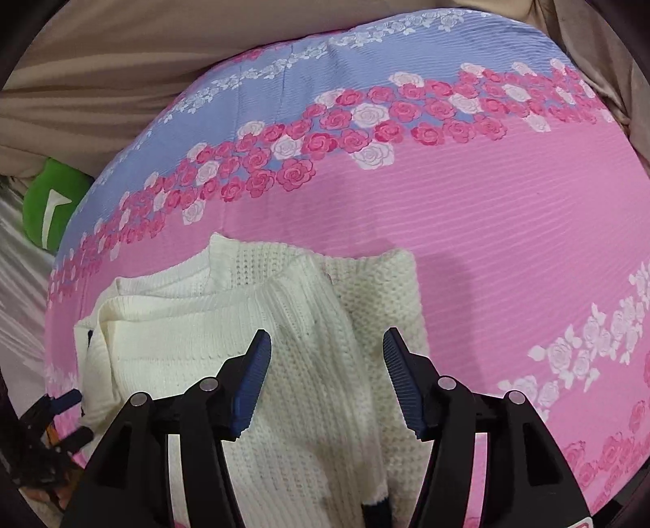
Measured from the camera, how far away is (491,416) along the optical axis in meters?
0.06

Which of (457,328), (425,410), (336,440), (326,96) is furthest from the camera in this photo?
(326,96)

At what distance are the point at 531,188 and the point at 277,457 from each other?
27.2 cm

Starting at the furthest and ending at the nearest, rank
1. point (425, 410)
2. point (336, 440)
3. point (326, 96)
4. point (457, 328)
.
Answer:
point (326, 96), point (457, 328), point (336, 440), point (425, 410)

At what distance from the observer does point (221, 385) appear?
7.5 cm

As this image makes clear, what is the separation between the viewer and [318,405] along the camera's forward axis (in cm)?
12.0

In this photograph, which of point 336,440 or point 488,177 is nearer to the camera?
point 336,440

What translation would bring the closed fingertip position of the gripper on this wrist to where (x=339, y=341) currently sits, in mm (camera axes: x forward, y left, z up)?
(0, -6, 0)

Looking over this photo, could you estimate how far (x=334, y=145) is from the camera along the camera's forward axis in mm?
213

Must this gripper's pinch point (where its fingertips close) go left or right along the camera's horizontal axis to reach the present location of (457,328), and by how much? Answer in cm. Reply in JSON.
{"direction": "right", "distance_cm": 8.2}

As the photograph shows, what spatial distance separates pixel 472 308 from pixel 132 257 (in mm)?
386

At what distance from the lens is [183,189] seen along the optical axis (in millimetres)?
266

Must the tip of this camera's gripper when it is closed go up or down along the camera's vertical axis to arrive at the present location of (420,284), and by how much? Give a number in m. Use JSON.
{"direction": "up", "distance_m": 0.029}

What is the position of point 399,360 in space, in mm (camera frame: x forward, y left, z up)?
(97, -30, -36)

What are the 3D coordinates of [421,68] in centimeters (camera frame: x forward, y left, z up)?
(20.9, -11.2, 24.3)

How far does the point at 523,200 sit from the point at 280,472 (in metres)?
0.26

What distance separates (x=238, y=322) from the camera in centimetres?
15.8

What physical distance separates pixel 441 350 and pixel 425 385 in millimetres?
72

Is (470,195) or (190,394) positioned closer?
(190,394)

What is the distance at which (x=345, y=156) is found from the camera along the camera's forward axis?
8.12 inches

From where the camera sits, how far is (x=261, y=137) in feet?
0.81

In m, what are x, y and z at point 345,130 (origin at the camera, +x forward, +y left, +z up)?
(0.214, -0.018, 0.136)

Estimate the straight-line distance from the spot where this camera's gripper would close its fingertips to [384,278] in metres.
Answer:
0.05

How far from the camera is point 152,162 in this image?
1.022 ft

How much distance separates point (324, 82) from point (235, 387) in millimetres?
318

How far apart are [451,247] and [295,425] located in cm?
15.1

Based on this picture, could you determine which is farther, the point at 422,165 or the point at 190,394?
the point at 422,165
